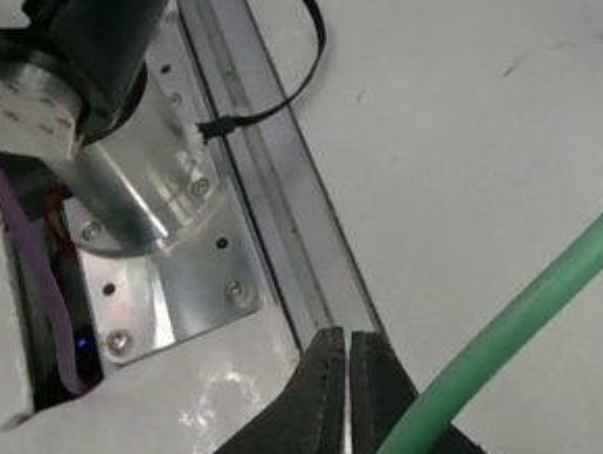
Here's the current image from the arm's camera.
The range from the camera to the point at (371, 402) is 100 mm.
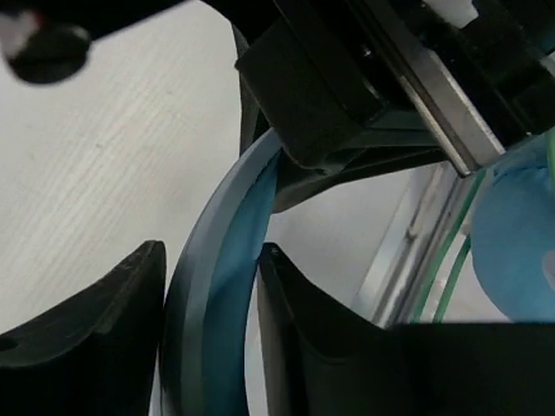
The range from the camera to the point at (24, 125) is 296 mm.
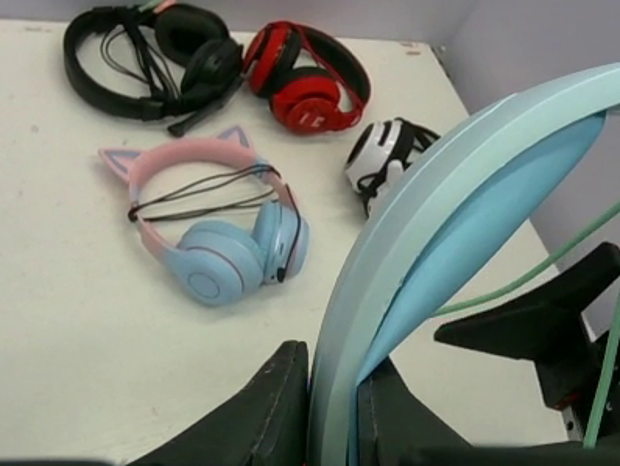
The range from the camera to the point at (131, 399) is 541 mm.
